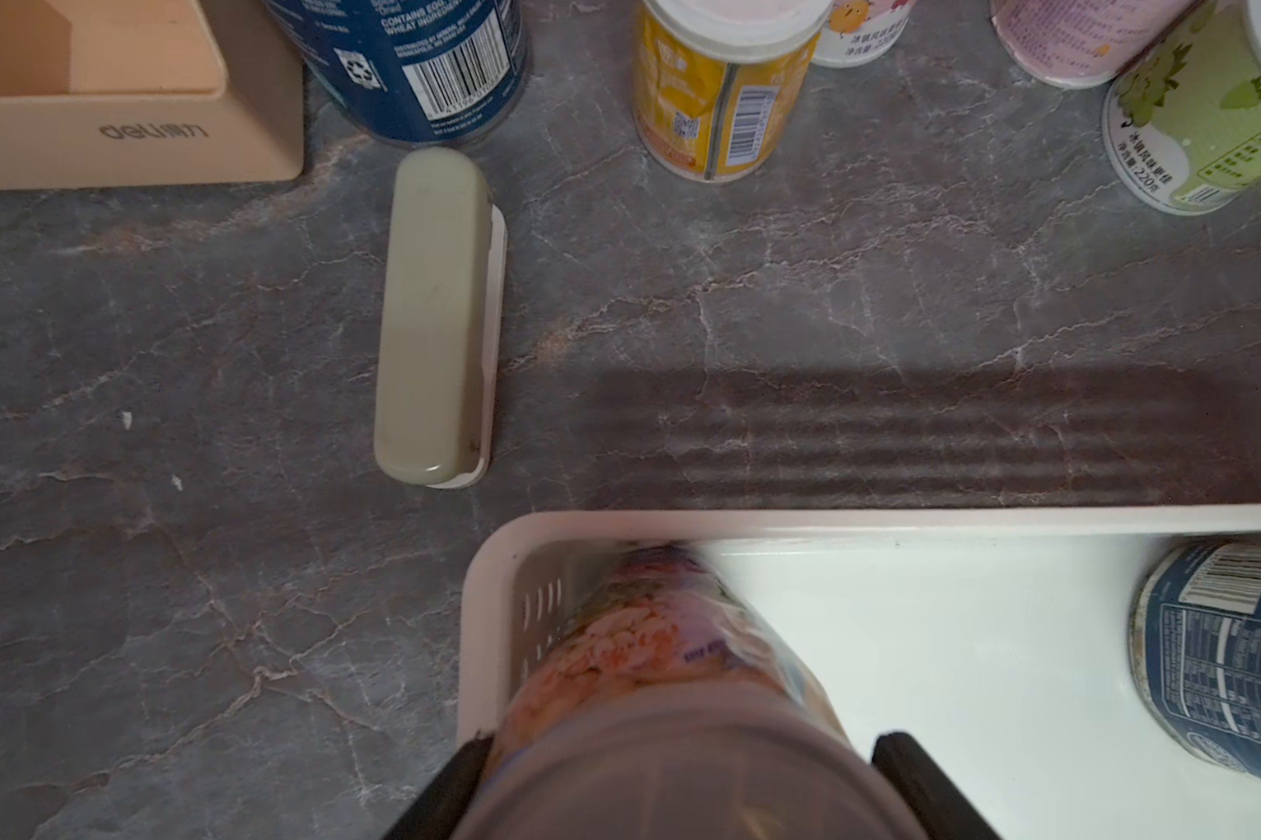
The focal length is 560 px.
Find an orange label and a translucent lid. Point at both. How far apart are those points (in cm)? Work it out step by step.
Orange label: at (711, 107), depth ≈ 19.4 cm
Translucent lid: at (684, 820), depth ≈ 6.1 cm
Offset across the image ≈ 15.0 cm
Depth offset = 19.4 - 6.1 = 13.3 cm
Total distance = sqrt(offset across the image^2 + depth offset^2) = sqrt(15.0^2 + 13.3^2) = 20.0 cm
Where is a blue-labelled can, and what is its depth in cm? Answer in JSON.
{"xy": [408, 35], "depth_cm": 17.5}
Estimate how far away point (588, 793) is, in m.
0.06
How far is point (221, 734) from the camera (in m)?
0.19
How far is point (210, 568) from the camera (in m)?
0.20
